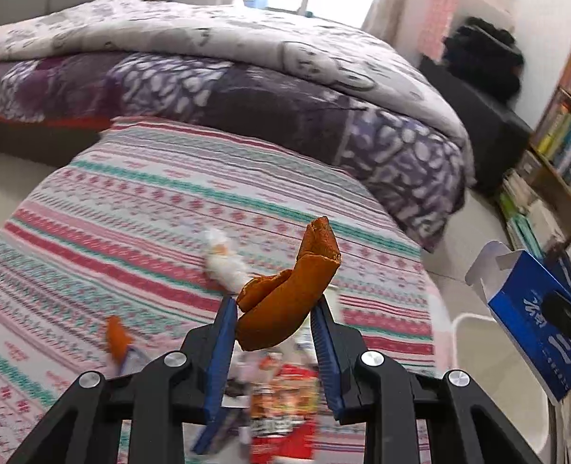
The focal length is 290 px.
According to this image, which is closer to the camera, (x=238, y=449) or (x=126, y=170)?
(x=238, y=449)

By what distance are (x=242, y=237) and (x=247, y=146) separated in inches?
8.09

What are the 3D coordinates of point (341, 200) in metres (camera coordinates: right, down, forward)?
(0.085, -0.048, 0.437)

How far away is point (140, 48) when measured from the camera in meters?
0.540

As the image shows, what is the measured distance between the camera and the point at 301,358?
23.4 centimetres

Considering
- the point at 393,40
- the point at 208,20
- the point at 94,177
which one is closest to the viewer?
the point at 94,177

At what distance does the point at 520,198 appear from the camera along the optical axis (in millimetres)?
880

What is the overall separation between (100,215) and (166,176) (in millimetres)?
108

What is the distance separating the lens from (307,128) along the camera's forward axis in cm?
50.1

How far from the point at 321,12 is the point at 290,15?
3.361ft

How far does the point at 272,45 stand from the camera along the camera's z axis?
0.517 meters

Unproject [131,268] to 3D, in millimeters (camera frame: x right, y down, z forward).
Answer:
(-170, 41, 287)

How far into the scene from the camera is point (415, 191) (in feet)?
1.657

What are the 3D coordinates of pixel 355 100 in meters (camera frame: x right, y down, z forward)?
(0.137, -0.254, 0.510)

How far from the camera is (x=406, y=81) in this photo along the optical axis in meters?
0.577

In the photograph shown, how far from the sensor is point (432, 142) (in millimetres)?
501

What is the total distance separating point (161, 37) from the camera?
524 millimetres

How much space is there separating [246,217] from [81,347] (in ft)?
0.811

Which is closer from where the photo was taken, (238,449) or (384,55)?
(238,449)

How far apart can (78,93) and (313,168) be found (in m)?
0.573

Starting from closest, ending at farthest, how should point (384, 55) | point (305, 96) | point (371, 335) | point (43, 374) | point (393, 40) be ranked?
point (43, 374)
point (371, 335)
point (305, 96)
point (384, 55)
point (393, 40)

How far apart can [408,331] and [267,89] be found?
458 mm

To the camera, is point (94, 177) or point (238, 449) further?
point (94, 177)
